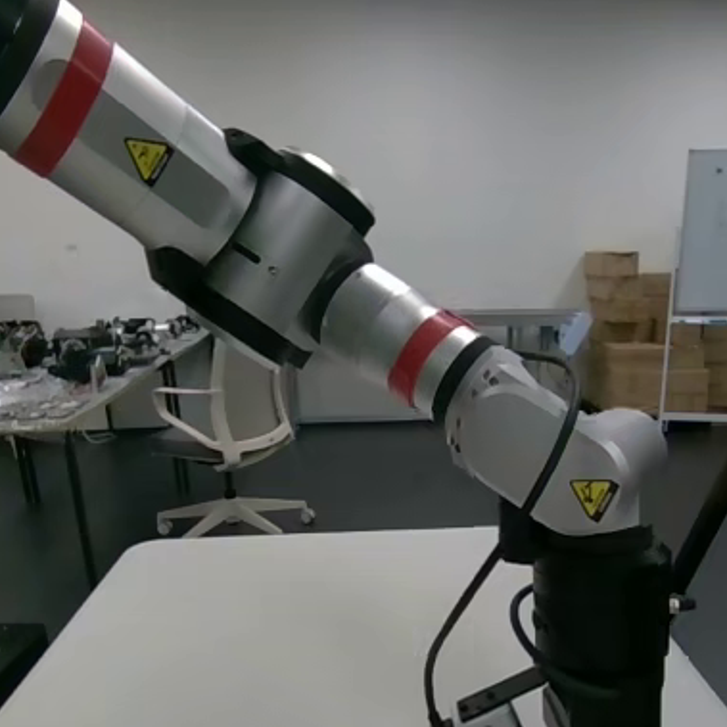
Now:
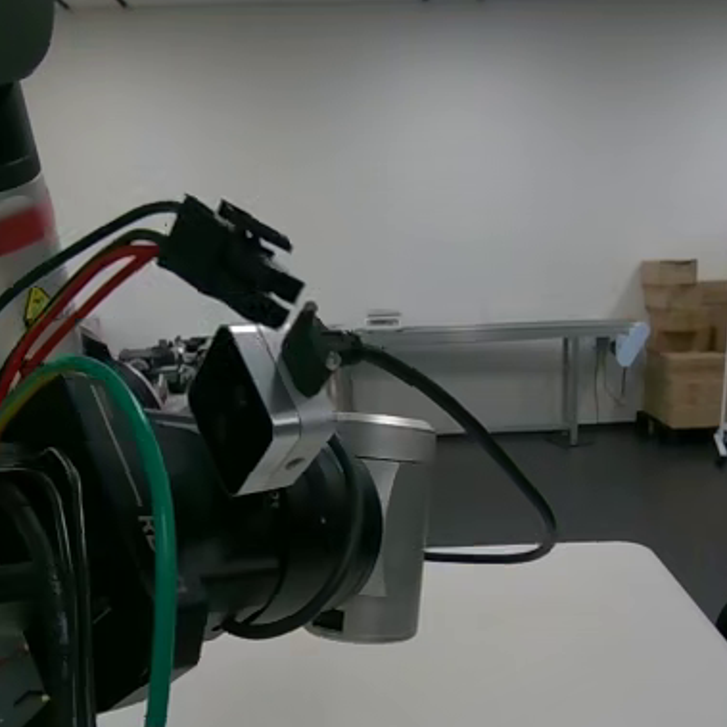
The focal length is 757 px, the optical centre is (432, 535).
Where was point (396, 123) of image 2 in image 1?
[341, 105]
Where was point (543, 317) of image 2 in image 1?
[488, 305]
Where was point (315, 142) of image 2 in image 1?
[258, 121]
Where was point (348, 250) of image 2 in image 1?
hidden
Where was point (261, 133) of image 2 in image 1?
[203, 109]
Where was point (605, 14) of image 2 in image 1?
[550, 4]
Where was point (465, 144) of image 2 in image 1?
[411, 129]
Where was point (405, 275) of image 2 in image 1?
hidden
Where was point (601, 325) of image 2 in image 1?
[545, 314]
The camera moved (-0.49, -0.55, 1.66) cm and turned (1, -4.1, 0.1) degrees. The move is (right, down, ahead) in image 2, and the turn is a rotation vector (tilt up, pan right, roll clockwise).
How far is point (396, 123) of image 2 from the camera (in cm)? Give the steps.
Match in image 1: (341, 105)
Lens distortion: small
Corrected for the turn = (341, 105) rotated by (-1, 4.1, -0.1) degrees = (395, 125)
Disparity in y = 125 − 123 = 2 px, too small to triangulate
Depth ≈ 472.6 cm
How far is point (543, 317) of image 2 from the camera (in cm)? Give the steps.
Match in image 1: (488, 305)
Lens distortion: small
Corrected for the turn = (488, 305) rotated by (-1, 4.1, -0.1) degrees = (542, 317)
Disparity in x = 542 − 543 = -1 px, too small to triangulate
Depth ≈ 507.5 cm
